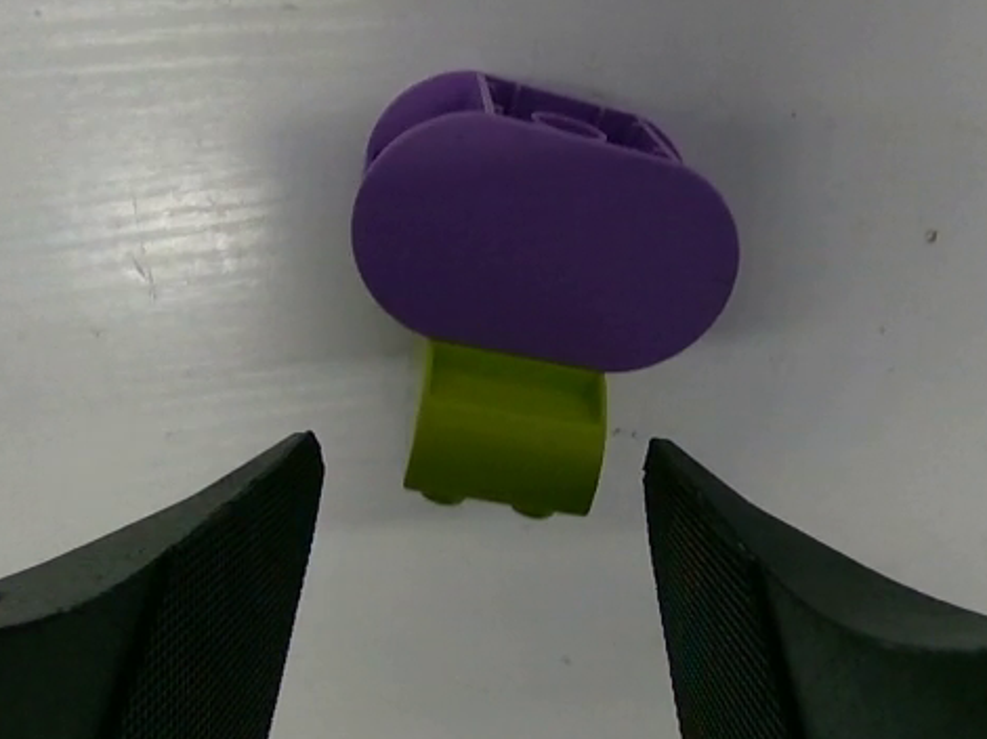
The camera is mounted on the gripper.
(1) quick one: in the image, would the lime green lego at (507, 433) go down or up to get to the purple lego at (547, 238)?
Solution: up
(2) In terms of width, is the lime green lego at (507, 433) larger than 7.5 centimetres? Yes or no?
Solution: no
